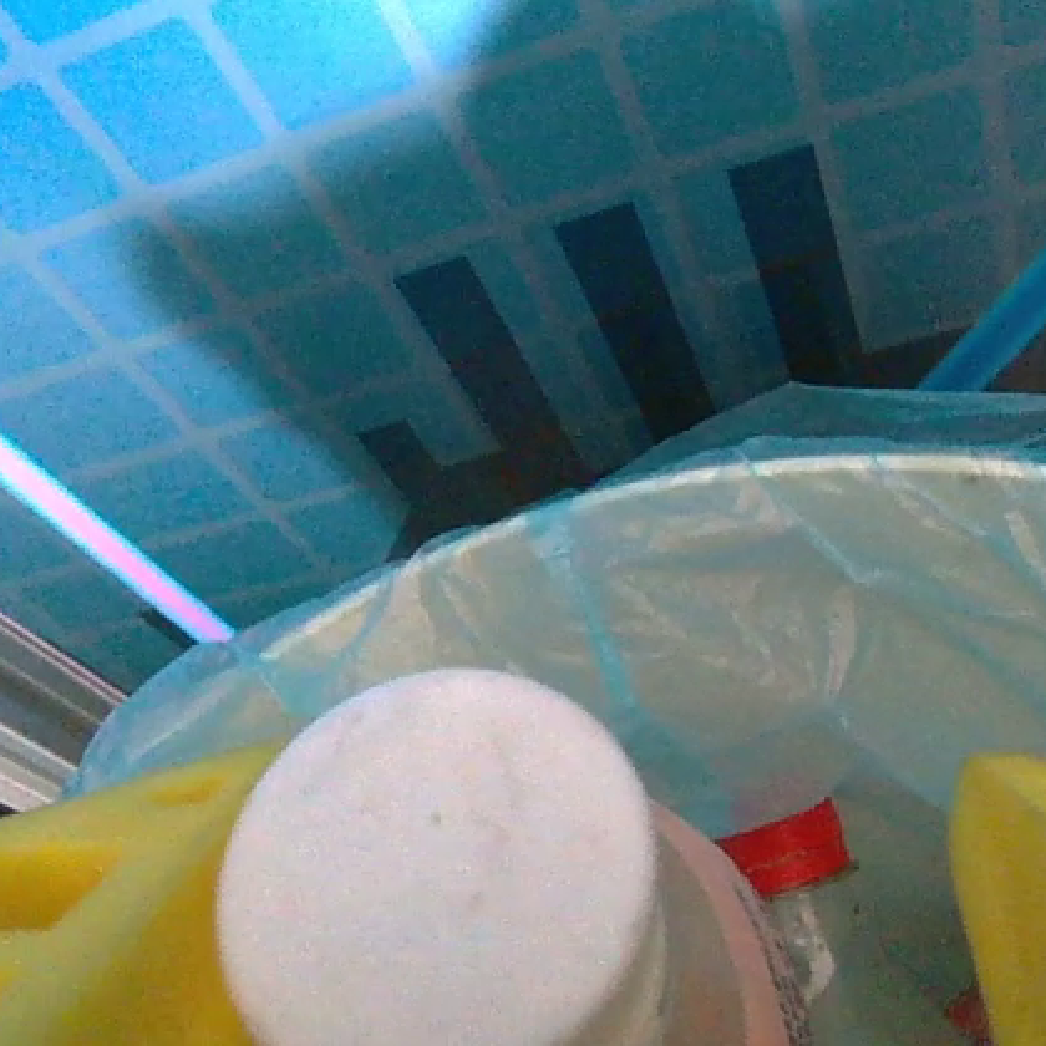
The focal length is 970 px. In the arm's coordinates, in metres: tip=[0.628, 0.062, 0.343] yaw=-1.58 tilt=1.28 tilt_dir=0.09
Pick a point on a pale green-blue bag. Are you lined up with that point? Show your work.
Pale green-blue bag: pixel (870, 574)
Where the gripper would land if lowered vertically: (633, 803)
Error right in the picture ≈ 0.026 m
Error up in the picture ≈ 0.045 m
Picture right, in the arm's axes = (cos(yaw), sin(yaw)) = (cos(-1.58), sin(-1.58)) = (-0.009, -1.000)
Picture up, in the arm's axes = (-sin(yaw), cos(yaw)) = (1.000, -0.009)
Move = error right × picture right + error up × picture up = 0.026 × (-0.009, -1.000) + 0.045 × (1.000, -0.009) = (0.045, -0.026) m
Goal = tip + move = (0.628, 0.062) + (0.045, -0.026) = (0.673, 0.036) m
Distance to move = √(0.045² + (-0.026)²) = 0.052 m
Lined up (within 0.02 m)? 0.052 ≥ 0.02, so no
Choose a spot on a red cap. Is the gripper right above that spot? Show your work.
Red cap: pixel (783, 848)
Where the gripper would land if lowered vertically: (633, 803)
Error right in the picture ≈ -0.003 m
Error up in the picture ≈ 0.038 m, after correcting for the viewing angle (in raw pixels, the point is below the landing spot)
Picture right, in the arm's axes = (cos(yaw), sin(yaw)) = (cos(-1.58), sin(-1.58)) = (-0.009, -1.000)
Picture up, in the arm's axes = (-sin(yaw), cos(yaw)) = (1.000, -0.009)
Move = error right × picture right + error up × picture up = -0.003 × (-0.009, -1.000) + 0.038 × (1.000, -0.009) = (0.038, 0.003) m
Goal = tip + move = (0.628, 0.062) + (0.038, 0.003) = (0.666, 0.065) m
Distance to move = √(0.038² + 0.003²) = 0.038 m
Lined up (within 0.02 m)? 0.038 ≥ 0.02, so no
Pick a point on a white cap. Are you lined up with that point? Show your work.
White cap: pixel (439, 860)
Where the gripper would land if lowered vertically: (633, 803)
Error right in the picture ≈ -0.005 m
Error up in the picture ≈ -0.015 m
Picture right, in the arm's axes = (cos(yaw), sin(yaw)) = (cos(-1.58), sin(-1.58)) = (-0.009, -1.000)
Picture up, in the arm's axes = (-sin(yaw), cos(yaw)) = (1.000, -0.009)
Move = error right × picture right + error up × picture up = -0.005 × (-0.009, -1.000) + (-0.015) × (1.000, -0.009) = (-0.015, 0.005) m
Goal = tip + move = (0.628, 0.062) + (-0.015, 0.005) = (0.613, 0.067) m
Distance to move = √((-0.015)² + 0.005²) = 0.016 m
Lined up (within 0.02 m)? 0.016 < 0.02, so yes
